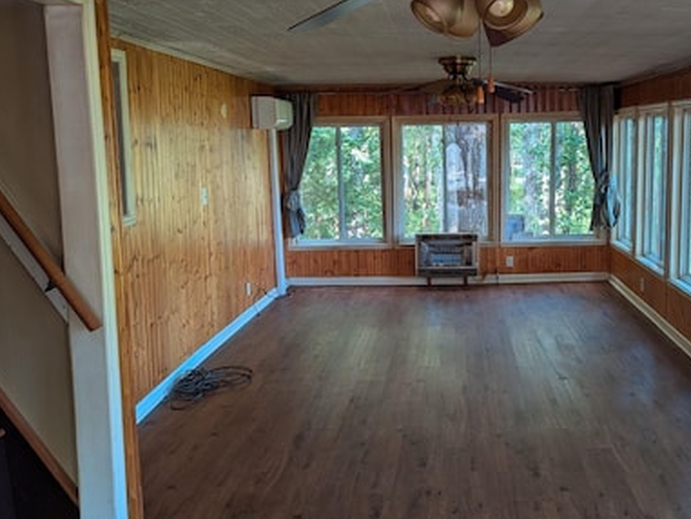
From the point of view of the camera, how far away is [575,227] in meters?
9.60

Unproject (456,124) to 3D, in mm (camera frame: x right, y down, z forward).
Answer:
(1292, -1574, 9507)

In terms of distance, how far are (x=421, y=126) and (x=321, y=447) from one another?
5.64 m

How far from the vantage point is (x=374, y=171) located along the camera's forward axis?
968 cm

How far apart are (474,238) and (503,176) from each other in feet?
2.66

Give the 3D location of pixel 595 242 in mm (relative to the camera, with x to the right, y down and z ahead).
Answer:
(2969, -206, 9509)

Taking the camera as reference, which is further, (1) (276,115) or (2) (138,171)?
(1) (276,115)

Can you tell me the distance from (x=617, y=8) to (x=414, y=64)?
2.86m

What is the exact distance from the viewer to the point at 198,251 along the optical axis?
6.60 metres

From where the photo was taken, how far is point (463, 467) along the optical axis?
169 inches

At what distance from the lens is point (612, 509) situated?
12.2 ft

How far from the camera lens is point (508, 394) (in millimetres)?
5459

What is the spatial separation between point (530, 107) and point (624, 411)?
508cm

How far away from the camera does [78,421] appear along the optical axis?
3321mm

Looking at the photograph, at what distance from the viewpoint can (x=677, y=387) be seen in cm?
543

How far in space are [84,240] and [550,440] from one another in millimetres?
2789

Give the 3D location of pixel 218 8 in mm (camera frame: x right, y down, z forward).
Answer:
(-578, -1156, 3879)

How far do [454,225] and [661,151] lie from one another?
107 inches

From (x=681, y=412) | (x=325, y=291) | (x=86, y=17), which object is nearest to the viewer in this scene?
(x=86, y=17)

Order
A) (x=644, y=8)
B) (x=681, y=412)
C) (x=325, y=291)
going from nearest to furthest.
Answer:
(x=644, y=8)
(x=681, y=412)
(x=325, y=291)

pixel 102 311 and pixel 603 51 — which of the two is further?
pixel 603 51

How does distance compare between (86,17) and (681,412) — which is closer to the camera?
(86,17)

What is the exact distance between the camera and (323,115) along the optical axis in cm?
953
